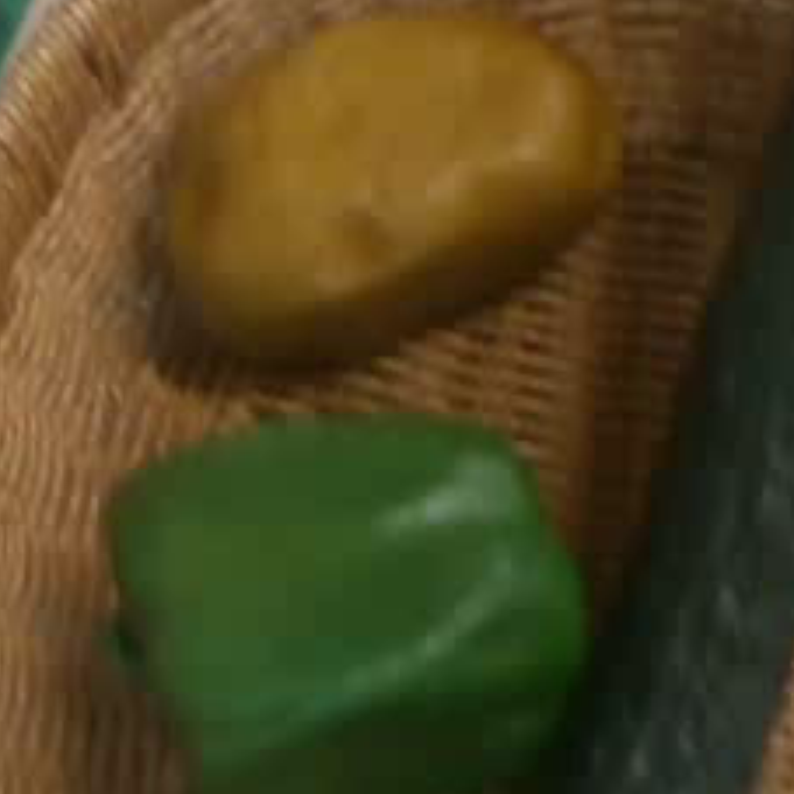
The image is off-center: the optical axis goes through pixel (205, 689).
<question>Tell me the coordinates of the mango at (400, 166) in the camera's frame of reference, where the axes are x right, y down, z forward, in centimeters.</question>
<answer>[3.6, -9.8, 39.7]</answer>
